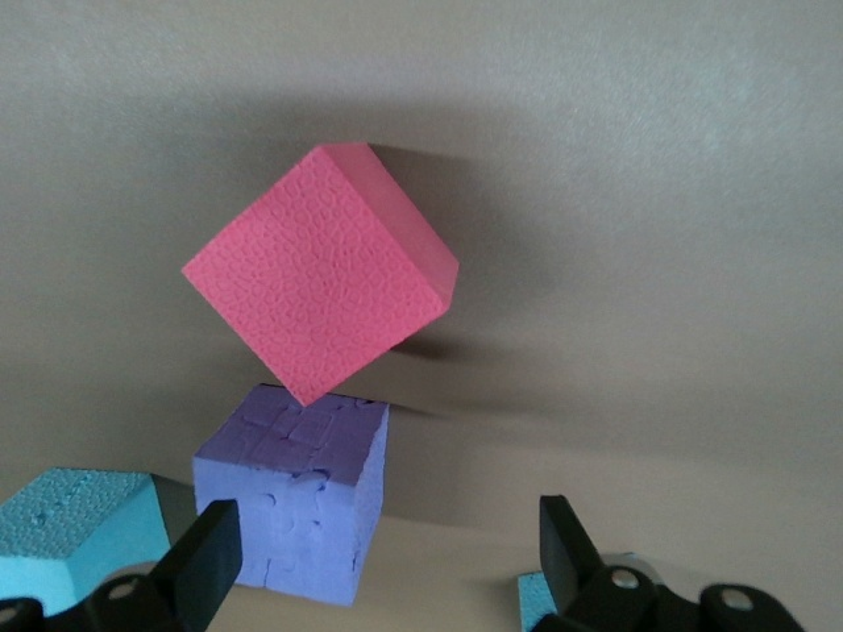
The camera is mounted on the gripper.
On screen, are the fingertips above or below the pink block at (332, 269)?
In the image, the fingertips are below the pink block at (332, 269).

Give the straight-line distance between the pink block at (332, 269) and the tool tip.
My estimate: 8 centimeters.

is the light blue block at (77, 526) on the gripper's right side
nope

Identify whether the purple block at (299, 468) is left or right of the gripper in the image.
Going by the photo, left.

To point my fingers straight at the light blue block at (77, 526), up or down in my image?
Should be down.

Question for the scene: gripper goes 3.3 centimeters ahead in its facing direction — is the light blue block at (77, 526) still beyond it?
yep

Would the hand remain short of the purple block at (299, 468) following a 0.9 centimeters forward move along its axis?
yep

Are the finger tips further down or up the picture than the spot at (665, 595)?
In the picture, the finger tips appear further up.

